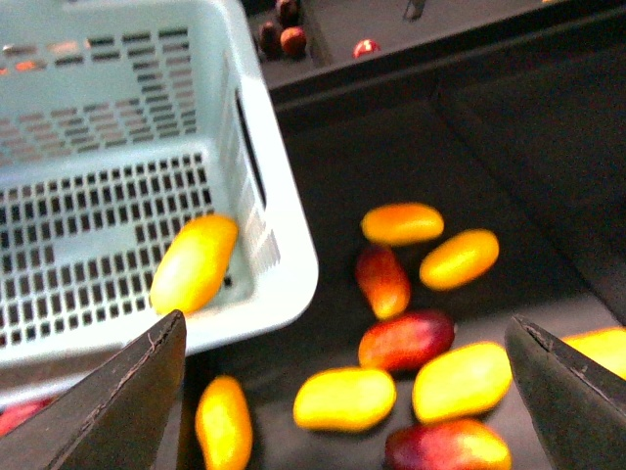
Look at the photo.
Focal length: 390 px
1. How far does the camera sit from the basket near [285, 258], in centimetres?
Approx. 26.1 centimetres.
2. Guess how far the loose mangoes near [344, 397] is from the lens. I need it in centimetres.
Approx. 40.1 centimetres.
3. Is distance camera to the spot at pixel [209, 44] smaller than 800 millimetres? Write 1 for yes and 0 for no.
1
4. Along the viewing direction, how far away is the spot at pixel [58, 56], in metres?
Approx. 0.323 metres.
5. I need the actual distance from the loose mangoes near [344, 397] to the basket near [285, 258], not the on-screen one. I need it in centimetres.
Approx. 21.1 centimetres.
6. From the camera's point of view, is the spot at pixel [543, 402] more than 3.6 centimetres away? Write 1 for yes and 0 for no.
1
